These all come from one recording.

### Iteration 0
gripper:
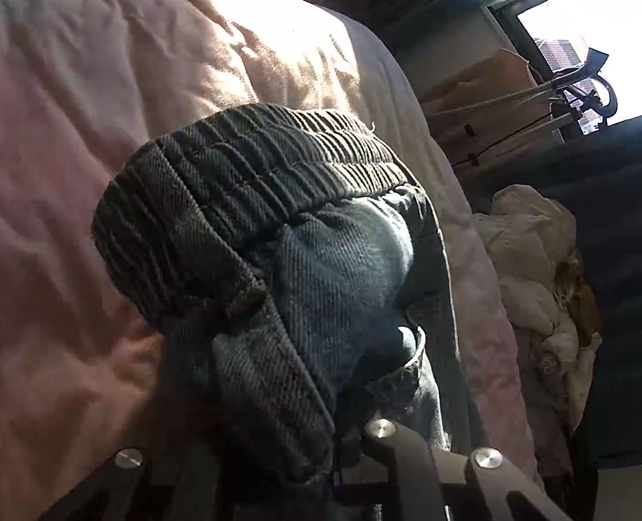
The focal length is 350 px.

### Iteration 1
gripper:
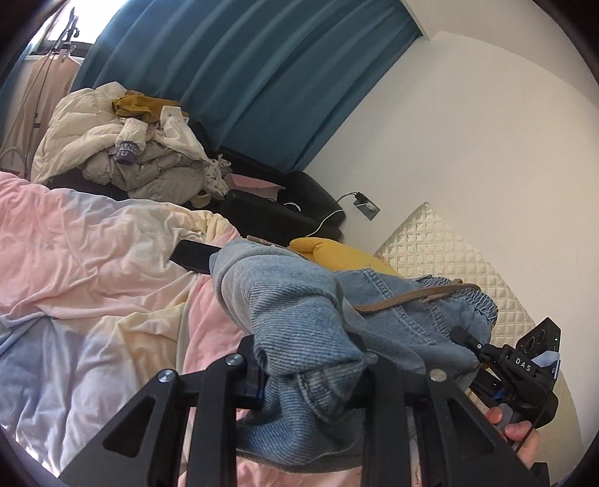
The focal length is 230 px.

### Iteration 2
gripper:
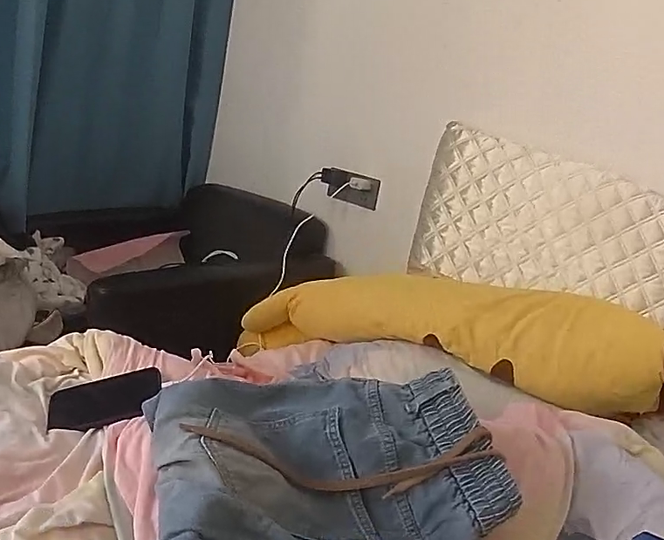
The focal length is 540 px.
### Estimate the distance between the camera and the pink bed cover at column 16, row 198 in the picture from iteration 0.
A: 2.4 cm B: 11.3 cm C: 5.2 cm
B: 11.3 cm

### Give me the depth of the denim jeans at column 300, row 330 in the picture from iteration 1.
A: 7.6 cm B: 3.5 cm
A: 7.6 cm

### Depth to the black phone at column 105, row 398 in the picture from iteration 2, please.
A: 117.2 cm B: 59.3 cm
B: 59.3 cm

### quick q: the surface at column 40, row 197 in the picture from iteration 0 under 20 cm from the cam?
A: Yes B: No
A: Yes

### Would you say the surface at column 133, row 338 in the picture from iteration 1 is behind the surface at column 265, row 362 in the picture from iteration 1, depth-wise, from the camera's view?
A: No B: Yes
B: Yes

